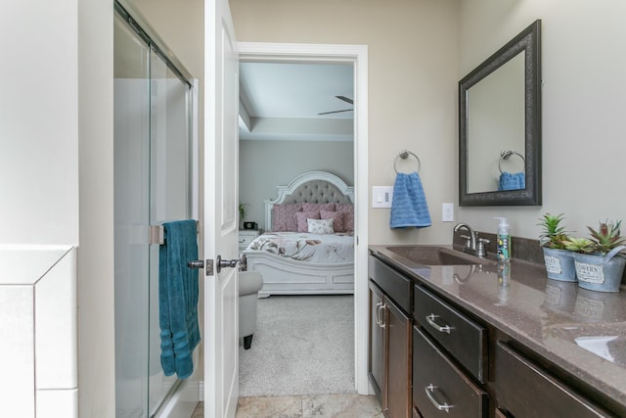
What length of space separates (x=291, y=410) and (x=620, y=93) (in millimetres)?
2065

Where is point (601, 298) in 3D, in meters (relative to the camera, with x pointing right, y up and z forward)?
(0.82, -0.25, 0.85)

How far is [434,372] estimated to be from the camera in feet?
3.30

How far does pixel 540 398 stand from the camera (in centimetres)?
57

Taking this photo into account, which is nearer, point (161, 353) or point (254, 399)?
point (161, 353)

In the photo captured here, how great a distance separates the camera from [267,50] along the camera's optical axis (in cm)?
184

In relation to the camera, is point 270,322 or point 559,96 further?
point 270,322

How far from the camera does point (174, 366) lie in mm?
1336

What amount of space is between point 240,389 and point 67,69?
1.97 m

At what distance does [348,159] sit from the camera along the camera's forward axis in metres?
5.87

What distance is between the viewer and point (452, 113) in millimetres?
1940

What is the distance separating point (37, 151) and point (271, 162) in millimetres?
5286

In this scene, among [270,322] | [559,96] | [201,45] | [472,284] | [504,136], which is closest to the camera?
[472,284]

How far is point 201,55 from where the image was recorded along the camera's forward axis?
1.83 meters

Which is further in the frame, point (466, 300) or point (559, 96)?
point (559, 96)

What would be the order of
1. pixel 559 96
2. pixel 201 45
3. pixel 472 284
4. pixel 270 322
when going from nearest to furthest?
pixel 472 284
pixel 559 96
pixel 201 45
pixel 270 322

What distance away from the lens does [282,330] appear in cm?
279

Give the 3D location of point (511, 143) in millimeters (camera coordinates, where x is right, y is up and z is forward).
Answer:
(969, 321, 1454)

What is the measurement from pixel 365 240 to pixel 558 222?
99 cm

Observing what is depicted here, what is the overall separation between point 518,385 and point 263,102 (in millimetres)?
4492

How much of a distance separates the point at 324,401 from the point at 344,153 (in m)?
4.71

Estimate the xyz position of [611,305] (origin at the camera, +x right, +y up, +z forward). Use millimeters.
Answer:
(784, -254, 779)

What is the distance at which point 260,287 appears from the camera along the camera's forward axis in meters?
2.45
